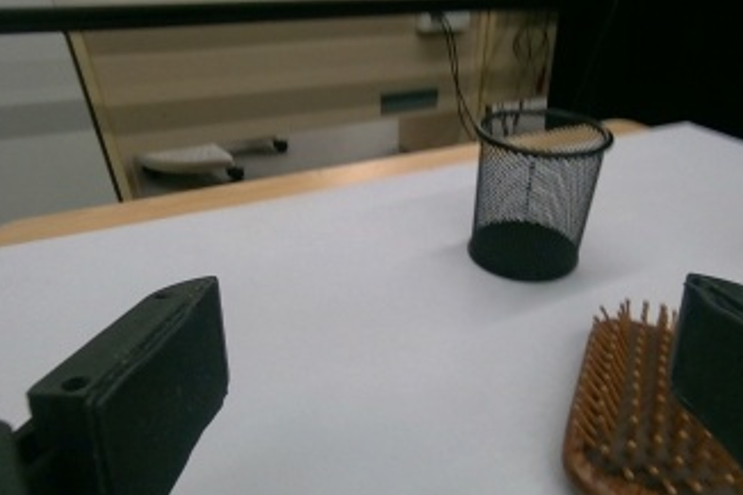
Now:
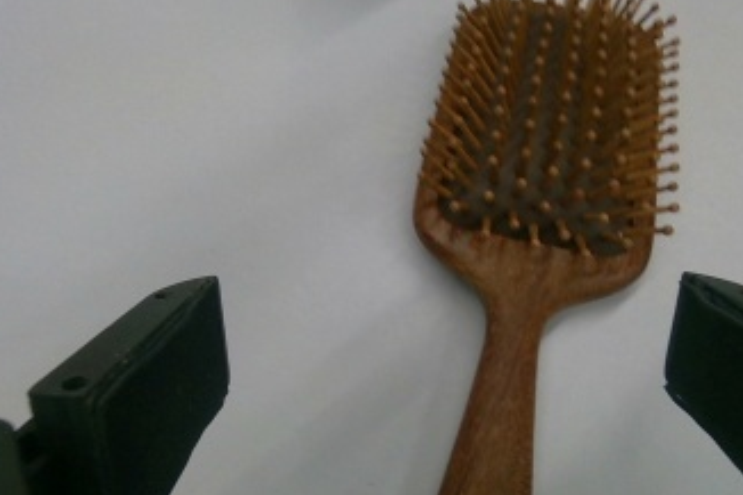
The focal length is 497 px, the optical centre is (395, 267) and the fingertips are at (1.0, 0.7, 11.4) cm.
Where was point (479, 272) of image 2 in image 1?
out of view
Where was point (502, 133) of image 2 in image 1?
[639, 402]
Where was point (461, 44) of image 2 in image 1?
[598, 342]
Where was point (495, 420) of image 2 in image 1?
out of view
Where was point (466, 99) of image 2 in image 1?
[608, 375]
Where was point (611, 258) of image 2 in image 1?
out of view
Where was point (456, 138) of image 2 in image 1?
[599, 402]
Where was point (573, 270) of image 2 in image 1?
out of view
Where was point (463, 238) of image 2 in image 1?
[605, 481]
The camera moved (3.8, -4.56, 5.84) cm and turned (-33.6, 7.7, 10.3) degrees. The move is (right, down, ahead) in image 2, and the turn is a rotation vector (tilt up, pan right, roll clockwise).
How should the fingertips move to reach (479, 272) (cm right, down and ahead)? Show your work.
Match in image 1: out of view, so can't triangulate
Depth: about 16.4 cm
Right of the camera = (x - centre x) * depth / focal length = (479 - 395) * 16.4 / 497 = 2.8 cm
Down from the camera = (y - centre y) * depth / focal length = (272 - 267) * 16.4 / 497 = 0.2 cm
From the fingertips = (right, down, depth) - fingertips = (2.8, 0.2, 16.4) - (1.0, 0.7, 11.4) = (1.8, -0.5, 5.0) cm
Is that point where the fingertips would close? no
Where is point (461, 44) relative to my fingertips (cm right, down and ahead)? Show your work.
Match in image 1: (598, 342)
Lens distortion: small
With the camera's turn undone = (598, 342) rotated by (33.6, -7.7, -10.3) degrees = (523, 4)
Parallax in x = 523 - 461 = 62 px
Pixels from centre = 523 - 395 = 128 px
Depth = (focal length * move right - pixels from centre * move ahead) / parallax = (497 * 3.8 - 128 * 5.84) / 62 = (1888.6 - 747.52) / 62 = 1141.08 / 62 = 18.4 cm
Right of the camera = (x - centre x) * depth / focal length = (461 - 395) * 18.4 / 497 = 2.4 cm
Down from the camera = (y - centre y) * depth / focal length = (44 - 267) * 18.4 / 497 = -8.3 cm
From the fingertips = (right, down, depth) - fingertips = (2.4, -8.3, 18.4) - (1.0, 0.7, 11.4) = (1.4, -9.0, 7.0) cm
Is that point where the fingertips would close? no
